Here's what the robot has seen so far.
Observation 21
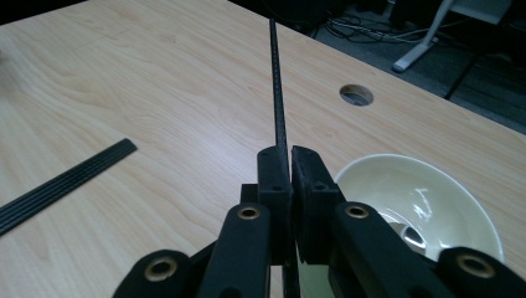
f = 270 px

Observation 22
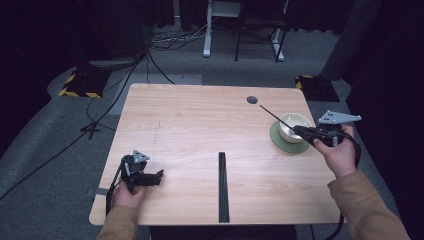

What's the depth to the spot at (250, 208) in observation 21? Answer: ~7.2 cm
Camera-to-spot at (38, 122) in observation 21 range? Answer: ~33.2 cm
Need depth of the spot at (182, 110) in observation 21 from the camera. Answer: ~35.8 cm
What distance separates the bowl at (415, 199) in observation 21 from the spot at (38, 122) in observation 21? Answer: ~43.4 cm
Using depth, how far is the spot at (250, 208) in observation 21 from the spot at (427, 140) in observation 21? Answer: ~34.8 cm
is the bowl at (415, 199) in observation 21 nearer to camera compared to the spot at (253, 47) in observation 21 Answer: Yep
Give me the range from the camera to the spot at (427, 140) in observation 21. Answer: ~34.4 cm
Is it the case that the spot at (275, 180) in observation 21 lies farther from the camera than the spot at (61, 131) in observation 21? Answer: Nope
